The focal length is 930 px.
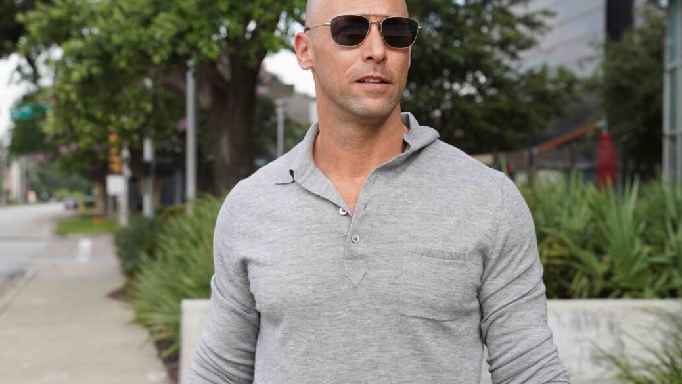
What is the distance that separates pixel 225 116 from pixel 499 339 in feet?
40.3

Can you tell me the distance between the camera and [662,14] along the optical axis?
31932 mm

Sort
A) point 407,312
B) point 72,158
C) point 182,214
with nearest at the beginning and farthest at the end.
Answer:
point 407,312 → point 182,214 → point 72,158

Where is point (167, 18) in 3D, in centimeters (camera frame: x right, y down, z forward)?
(-200, -201, 1081)

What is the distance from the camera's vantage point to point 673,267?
7.04 metres

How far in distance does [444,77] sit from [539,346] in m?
24.9

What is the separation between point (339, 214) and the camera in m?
1.83

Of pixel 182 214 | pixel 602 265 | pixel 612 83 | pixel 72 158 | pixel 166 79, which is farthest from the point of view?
pixel 72 158

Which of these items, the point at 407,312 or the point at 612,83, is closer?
the point at 407,312

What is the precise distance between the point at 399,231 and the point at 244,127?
39.7ft

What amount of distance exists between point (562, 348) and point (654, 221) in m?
1.78

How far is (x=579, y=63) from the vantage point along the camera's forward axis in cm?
3317

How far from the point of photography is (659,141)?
102 feet

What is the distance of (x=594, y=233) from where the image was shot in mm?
7331

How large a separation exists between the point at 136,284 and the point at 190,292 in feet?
8.41

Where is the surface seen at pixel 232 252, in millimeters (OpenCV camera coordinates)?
(-224, 124, 1932)

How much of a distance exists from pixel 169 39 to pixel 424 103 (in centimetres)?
1519

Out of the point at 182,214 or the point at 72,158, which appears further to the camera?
the point at 72,158

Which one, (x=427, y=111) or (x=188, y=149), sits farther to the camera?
(x=427, y=111)

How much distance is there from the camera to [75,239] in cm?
3353

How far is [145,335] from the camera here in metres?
10.2

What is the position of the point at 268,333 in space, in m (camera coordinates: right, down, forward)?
(-0.15, 0.29, 1.89)

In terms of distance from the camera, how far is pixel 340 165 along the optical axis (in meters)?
1.93
